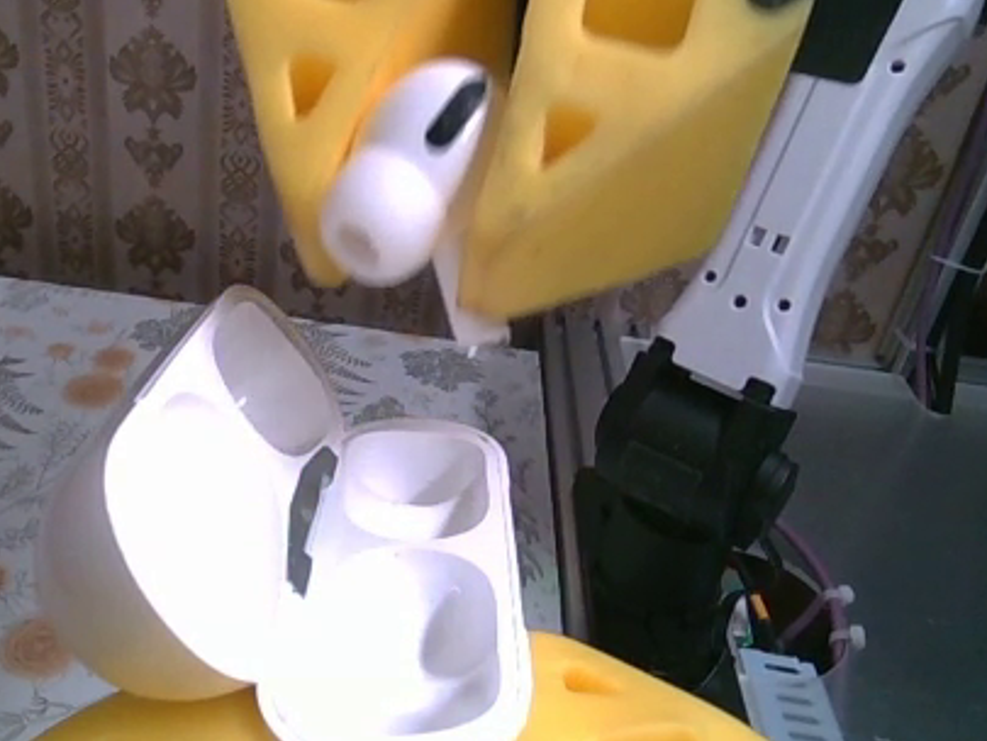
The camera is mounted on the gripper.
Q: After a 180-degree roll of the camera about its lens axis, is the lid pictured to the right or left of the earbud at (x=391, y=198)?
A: right
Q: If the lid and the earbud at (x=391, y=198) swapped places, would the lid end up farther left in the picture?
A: no
